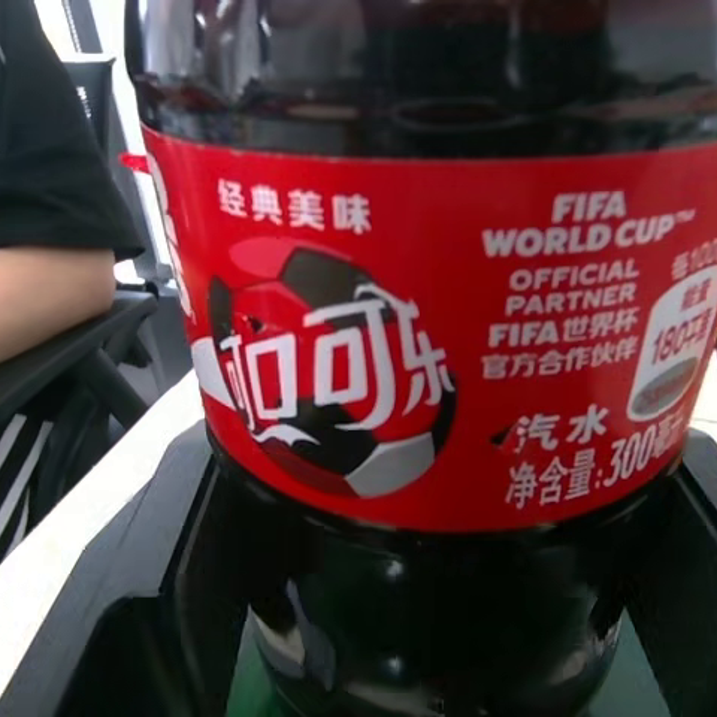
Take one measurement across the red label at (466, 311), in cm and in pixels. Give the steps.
Real size ≈ 3.3 cm
Edge pixels: (465, 160), (469, 529)
Size in pixels = √((469 − 465)² + (529 − 160)²) = 369 px
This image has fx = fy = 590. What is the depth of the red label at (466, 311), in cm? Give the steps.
Distance = focal length × real size ÷ size in pixels = 590 × 3.3 ÷ 369 = 5.3 cm
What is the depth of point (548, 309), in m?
0.053
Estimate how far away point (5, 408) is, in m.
0.455
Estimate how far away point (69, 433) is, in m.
0.626
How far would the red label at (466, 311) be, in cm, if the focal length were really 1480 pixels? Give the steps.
Distance = focal length × real size ÷ size in pixels = 1480 × 3.3 ÷ 369 = 13.2 cm
